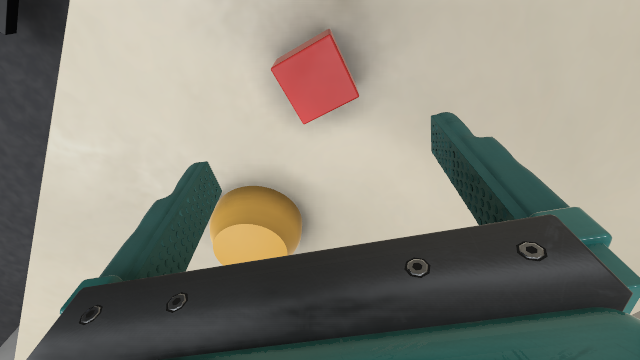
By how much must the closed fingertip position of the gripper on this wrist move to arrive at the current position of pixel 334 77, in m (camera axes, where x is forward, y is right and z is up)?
(0.115, 0.014, 0.079)

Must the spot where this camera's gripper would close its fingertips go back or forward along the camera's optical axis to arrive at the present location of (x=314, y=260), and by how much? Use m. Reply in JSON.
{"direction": "back", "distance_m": 0.087}

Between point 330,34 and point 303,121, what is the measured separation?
8.0 cm

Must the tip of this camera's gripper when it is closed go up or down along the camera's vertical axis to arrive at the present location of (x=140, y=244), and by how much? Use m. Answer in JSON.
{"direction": "down", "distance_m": 0.035}

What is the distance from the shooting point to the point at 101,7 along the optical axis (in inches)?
10.77

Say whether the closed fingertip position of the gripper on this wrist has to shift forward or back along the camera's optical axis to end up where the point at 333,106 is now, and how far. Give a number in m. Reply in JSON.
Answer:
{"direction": "forward", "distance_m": 0.129}

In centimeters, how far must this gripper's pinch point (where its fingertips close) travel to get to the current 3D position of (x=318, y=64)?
14.0

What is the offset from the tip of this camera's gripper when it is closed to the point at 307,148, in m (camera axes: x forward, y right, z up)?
(0.198, -0.014, 0.025)

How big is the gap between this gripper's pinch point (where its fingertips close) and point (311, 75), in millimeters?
140

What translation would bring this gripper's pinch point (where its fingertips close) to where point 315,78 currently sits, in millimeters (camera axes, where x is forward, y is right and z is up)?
(115, -3, 78)

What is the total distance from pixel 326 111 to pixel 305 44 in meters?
0.06

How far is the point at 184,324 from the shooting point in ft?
0.19

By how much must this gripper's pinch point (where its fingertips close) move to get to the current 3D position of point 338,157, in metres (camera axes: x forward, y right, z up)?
(0.204, 0.023, 0.015)

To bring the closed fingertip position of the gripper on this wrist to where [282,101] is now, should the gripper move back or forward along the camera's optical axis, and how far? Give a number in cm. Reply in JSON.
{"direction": "forward", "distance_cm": 16.8}

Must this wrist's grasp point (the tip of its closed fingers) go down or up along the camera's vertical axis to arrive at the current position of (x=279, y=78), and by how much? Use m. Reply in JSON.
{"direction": "up", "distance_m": 0.078}

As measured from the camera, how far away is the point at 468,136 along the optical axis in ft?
0.38

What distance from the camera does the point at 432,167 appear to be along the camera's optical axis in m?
0.36

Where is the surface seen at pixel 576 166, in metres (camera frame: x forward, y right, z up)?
(0.361, 0.308, 0.016)

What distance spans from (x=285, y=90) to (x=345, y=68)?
0.06 meters

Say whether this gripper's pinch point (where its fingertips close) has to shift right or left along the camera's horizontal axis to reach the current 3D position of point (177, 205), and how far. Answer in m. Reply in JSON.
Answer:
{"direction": "left", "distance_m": 0.057}
